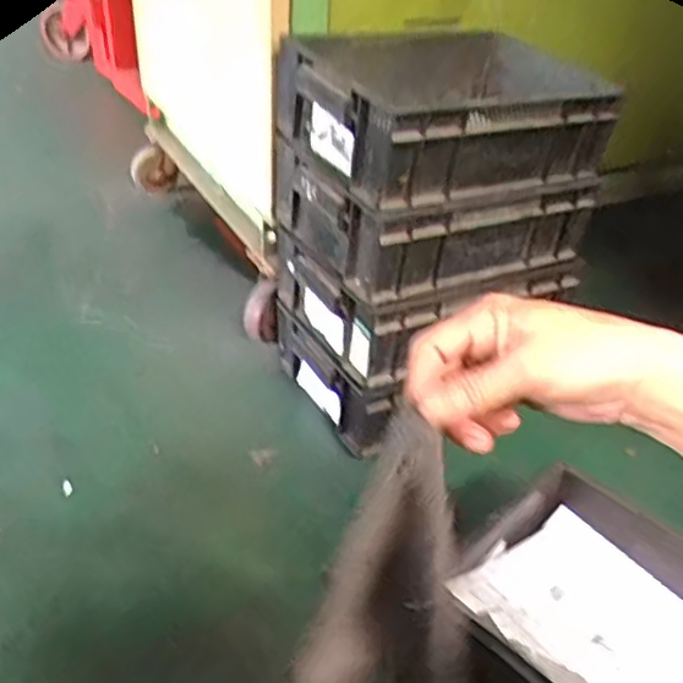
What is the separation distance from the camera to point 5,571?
2.520 ft

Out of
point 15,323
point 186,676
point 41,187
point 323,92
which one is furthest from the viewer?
point 41,187

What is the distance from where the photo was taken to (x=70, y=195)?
1.65 meters

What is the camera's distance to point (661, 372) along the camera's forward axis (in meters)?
0.32

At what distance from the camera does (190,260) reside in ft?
4.21

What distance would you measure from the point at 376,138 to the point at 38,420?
600 mm

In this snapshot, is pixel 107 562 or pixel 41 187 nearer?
pixel 107 562

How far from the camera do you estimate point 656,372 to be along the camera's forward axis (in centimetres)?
31.4

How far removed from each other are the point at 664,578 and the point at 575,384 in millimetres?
530

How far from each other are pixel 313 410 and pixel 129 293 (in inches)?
15.81

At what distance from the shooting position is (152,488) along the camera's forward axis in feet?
2.86

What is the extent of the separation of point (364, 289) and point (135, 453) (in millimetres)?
381

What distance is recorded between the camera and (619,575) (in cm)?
75.1

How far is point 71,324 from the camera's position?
3.608 feet

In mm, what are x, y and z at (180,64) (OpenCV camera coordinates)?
(-286, -493, 1243)

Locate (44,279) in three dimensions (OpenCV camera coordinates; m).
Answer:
(-0.511, -0.106, 1.203)

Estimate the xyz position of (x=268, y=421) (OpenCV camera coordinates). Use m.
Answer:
(-0.101, 0.112, 0.973)

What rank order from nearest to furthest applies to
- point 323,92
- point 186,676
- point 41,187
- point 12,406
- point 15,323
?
point 186,676 → point 323,92 → point 12,406 → point 15,323 → point 41,187

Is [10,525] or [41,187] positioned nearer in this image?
[10,525]

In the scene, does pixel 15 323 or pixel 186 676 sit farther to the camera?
pixel 15 323

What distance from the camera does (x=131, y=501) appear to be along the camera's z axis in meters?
0.86

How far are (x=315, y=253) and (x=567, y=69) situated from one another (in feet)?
1.25

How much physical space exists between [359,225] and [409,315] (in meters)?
0.12
